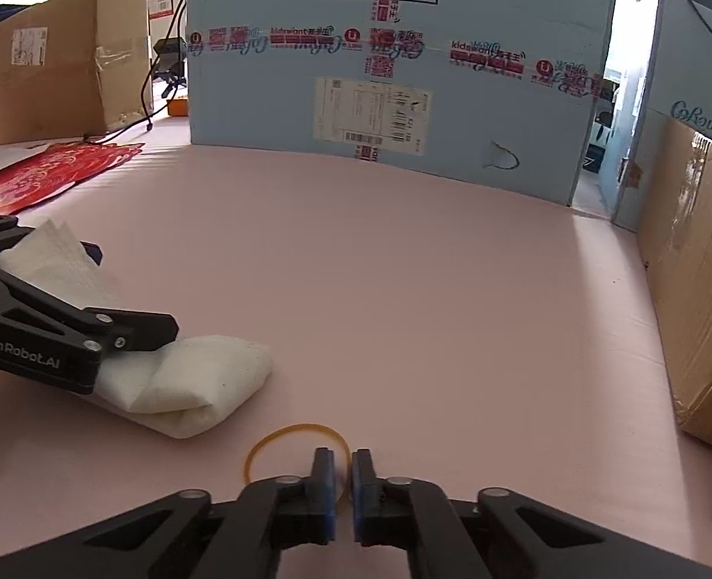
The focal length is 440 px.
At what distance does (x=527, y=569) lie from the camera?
0.058 metres

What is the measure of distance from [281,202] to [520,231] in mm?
210

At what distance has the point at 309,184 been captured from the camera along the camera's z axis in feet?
1.391

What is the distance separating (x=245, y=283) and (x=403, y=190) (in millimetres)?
212

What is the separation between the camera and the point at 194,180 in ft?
1.414

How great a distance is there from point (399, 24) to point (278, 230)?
26.9 cm

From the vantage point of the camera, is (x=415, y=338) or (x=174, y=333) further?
(x=415, y=338)

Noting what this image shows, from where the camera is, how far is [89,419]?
0.172 m

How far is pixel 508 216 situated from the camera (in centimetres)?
40.3

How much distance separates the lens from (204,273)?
27.8 cm

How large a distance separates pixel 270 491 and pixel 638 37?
531mm

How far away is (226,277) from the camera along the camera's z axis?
276mm

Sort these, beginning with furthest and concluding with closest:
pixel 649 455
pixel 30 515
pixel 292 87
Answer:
pixel 292 87 > pixel 649 455 > pixel 30 515

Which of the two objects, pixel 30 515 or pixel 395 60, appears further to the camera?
pixel 395 60

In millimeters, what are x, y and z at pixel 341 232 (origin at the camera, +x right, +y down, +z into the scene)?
(-11, -43, 338)

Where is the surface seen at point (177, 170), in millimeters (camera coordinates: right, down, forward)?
(-195, -138, 457)

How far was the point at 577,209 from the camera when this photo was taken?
1.474 feet

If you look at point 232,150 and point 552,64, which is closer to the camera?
point 552,64

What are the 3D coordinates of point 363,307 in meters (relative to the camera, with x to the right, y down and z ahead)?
(0.004, 0.010, 0.259)

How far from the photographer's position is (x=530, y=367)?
0.740 ft

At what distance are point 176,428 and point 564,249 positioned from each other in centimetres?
33.2

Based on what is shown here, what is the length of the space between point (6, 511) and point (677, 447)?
324mm

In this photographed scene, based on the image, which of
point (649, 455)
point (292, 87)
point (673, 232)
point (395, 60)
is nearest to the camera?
point (649, 455)
